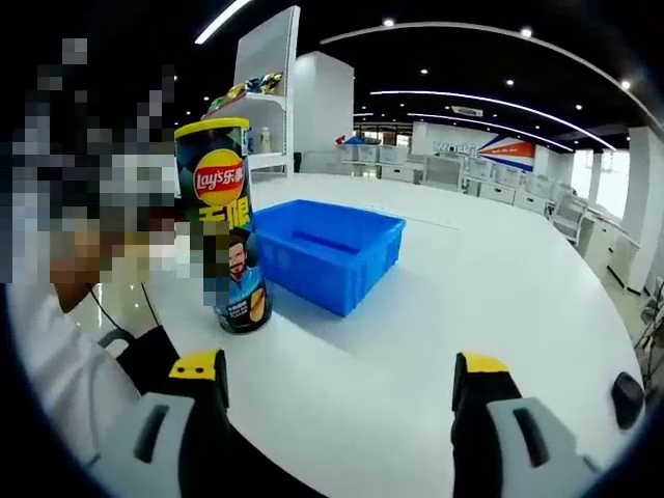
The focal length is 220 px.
Question: In this image, which is closer: the can @ [226, 223] or the white table @ [488, 280]? Reply in plain English.
Answer: It looks like the can is nearer.

Question: What's the camera's distance to the spot at pixel [437, 165], in meters? Reply in plain English.
Answer: The camera is 2.079m from the spot at pixel [437, 165].

Question: Range to the spot at pixel [230, 341], in meters? Reply in plain English.
Answer: 0.194m.

